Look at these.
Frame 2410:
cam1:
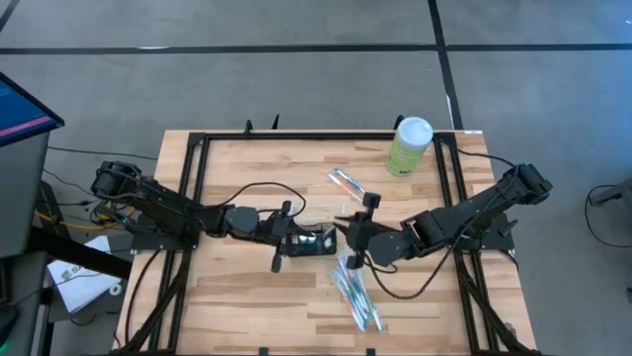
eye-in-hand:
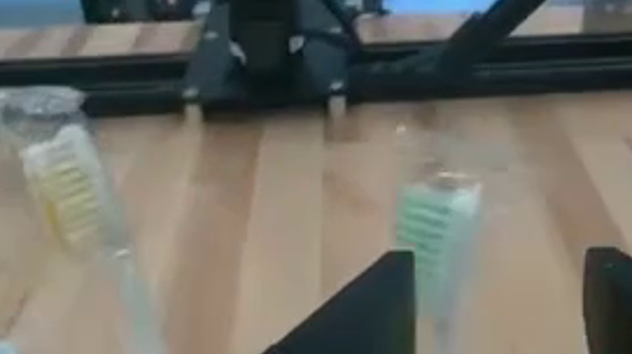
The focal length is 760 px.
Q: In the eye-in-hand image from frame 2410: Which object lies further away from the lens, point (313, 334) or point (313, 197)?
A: Farther: point (313, 197)
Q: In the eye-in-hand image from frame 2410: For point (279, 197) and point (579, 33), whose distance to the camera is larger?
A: That's point (579, 33).
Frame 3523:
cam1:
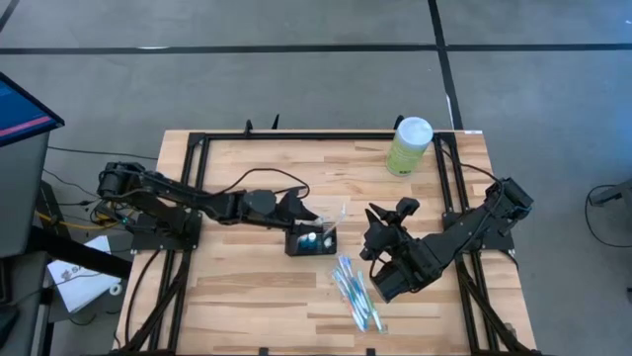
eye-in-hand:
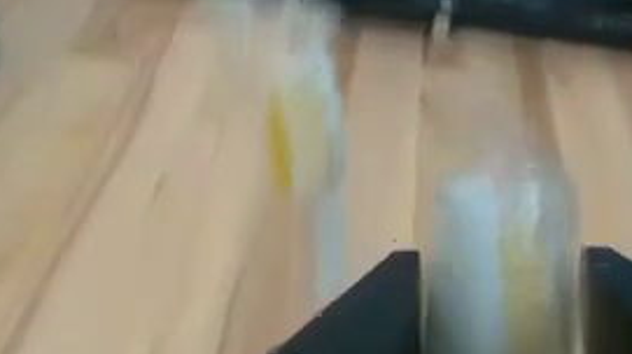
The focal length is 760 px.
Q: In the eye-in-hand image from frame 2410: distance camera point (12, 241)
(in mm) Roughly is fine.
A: The depth is 480 mm.
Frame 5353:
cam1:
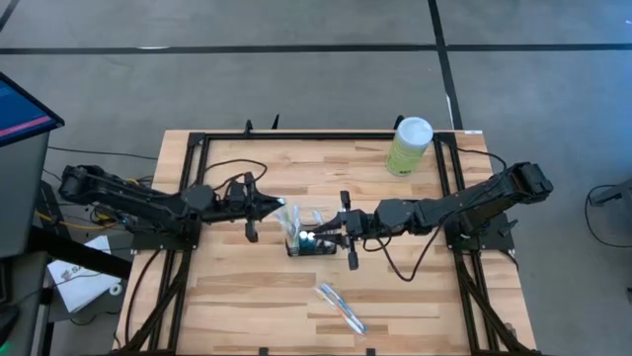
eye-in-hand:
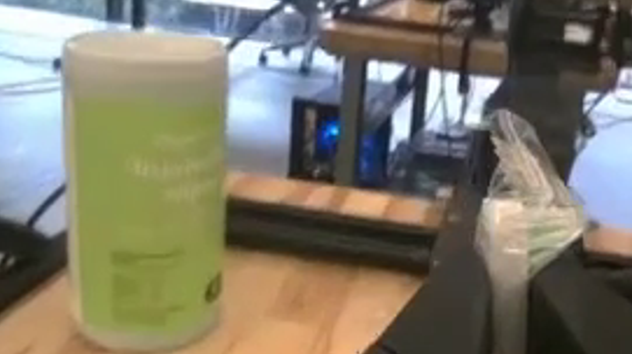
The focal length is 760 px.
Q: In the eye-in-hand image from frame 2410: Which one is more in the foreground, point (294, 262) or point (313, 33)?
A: Point (294, 262).
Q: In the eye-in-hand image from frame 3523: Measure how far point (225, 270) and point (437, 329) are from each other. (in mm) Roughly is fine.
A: Roughly 271 mm in a straight line.
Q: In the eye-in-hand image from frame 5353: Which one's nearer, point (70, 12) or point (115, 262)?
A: Point (115, 262) is closer.
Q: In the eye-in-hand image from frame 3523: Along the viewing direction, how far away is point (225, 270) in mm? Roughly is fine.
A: It's about 361 mm away.
